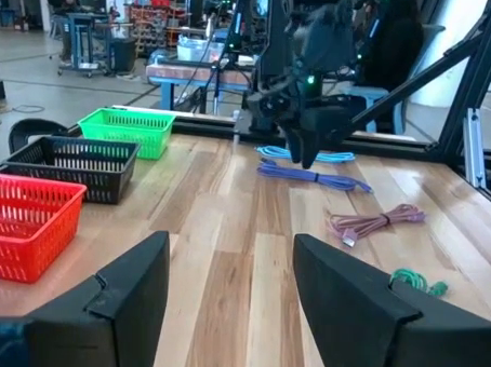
Keeping the black basket at (106,173) fixed, does the gripper need to slide rightward to come in line with it? (yes/no) -> no
Does a forward move of 23 cm leave the gripper's fingertips short of the black basket at (106,173)? (yes/no) -> yes
